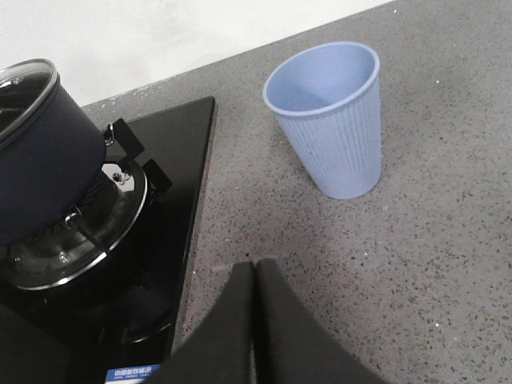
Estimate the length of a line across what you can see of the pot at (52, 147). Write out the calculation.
True size ≈ 14.1 cm
Edges: (53, 64), (53, 222)
Size in pixels = 222 - 64 = 158 px
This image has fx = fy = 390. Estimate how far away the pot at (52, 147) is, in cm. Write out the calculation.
Depth = focal length × true size / size in pixels = 390 × 14.1 / 158 = 34.8 cm
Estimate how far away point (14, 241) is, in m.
0.34
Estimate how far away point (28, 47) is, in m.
0.58
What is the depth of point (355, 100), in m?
0.25
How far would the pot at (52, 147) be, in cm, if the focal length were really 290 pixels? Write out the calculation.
Depth = focal length × true size / size in pixels = 290 × 14.1 / 158 = 25.9 cm
